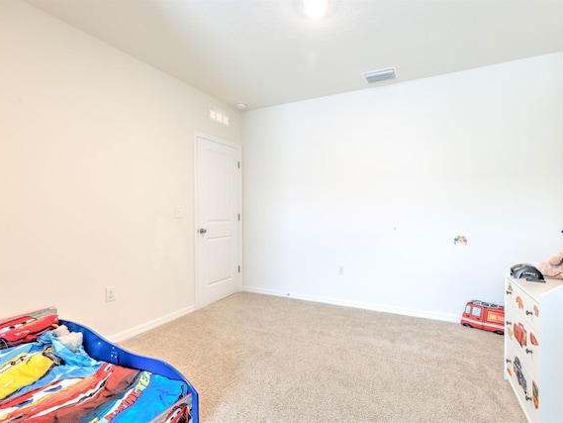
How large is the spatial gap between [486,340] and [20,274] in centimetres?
364

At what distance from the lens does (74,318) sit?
90.7 inches

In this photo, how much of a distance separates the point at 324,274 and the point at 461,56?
2665 mm

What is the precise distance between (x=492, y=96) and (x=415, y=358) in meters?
2.53

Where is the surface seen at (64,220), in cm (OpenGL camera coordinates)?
(-163, -7, -224)

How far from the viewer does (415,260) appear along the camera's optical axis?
3.12 m

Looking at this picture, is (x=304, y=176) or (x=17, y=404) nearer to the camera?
(x=17, y=404)

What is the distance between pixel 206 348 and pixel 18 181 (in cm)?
180

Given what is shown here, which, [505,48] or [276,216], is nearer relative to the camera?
[505,48]

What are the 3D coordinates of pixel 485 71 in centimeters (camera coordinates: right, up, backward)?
(199, 136, -279)

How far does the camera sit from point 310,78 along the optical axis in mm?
3094

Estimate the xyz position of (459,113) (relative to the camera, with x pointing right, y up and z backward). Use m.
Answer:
(1.81, 1.00, -2.91)

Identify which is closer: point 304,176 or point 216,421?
point 216,421

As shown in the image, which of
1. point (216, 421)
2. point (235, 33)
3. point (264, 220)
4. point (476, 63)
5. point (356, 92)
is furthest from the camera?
point (264, 220)

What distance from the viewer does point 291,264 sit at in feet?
12.6

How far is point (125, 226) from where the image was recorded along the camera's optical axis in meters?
2.66

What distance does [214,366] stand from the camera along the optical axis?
84.9 inches

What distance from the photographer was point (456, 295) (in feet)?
9.65

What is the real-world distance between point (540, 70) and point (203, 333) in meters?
3.93

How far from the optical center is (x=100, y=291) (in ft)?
8.12

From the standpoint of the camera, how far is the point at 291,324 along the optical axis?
2922mm

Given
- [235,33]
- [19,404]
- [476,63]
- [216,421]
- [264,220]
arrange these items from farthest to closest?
[264,220] > [476,63] > [235,33] > [216,421] > [19,404]

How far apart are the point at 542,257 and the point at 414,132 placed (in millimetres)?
1681
